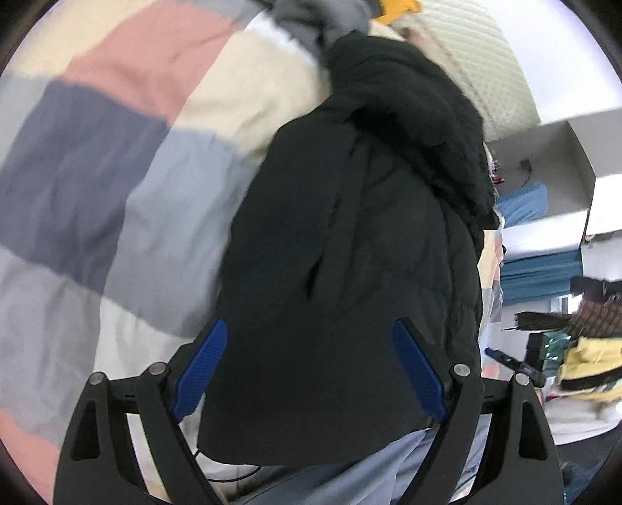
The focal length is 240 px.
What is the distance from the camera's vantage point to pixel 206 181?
0.548 feet

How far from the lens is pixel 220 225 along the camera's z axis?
172 mm

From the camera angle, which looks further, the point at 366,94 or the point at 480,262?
the point at 480,262

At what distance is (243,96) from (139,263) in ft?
0.60

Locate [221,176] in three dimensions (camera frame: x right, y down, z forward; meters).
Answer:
(-0.070, -0.063, 0.177)

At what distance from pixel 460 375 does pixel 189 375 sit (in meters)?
0.10

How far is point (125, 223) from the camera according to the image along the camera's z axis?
11.6 cm

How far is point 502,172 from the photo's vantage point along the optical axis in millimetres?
1224

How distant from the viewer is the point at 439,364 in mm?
73

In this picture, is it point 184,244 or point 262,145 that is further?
point 262,145

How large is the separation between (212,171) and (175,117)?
0.06 m

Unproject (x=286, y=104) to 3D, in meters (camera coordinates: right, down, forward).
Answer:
(-0.025, -0.172, 0.234)

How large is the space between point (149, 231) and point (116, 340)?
0.08m

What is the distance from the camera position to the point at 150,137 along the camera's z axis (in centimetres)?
12.5

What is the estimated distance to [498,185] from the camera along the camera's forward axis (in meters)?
1.23

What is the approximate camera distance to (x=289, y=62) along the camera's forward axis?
248 mm

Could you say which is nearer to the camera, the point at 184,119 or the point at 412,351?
the point at 412,351

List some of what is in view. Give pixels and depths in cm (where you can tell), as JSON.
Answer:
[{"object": "quilted headboard", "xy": [485, 58]}, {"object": "patchwork bedspread", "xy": [116, 194], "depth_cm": 11.0}, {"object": "black puffer jacket", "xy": [369, 253]}, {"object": "grey fleece garment", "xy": [311, 15]}]
